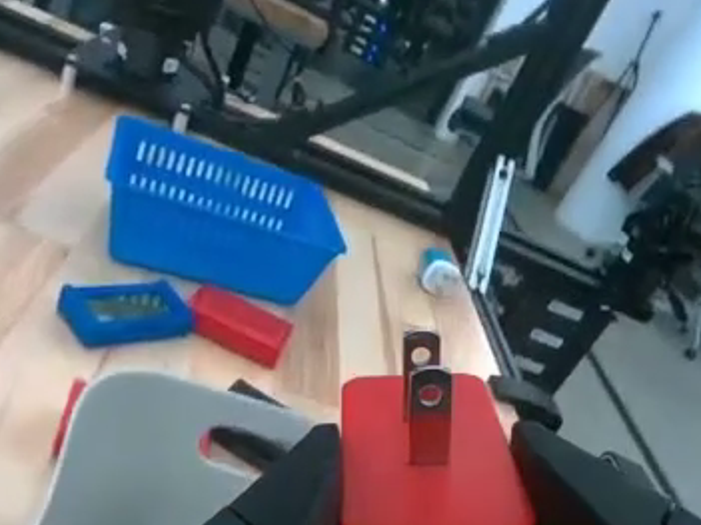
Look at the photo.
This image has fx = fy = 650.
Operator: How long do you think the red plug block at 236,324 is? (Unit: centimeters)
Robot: Approximately 6.0cm
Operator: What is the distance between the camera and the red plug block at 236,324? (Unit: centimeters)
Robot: Approximately 38.2cm
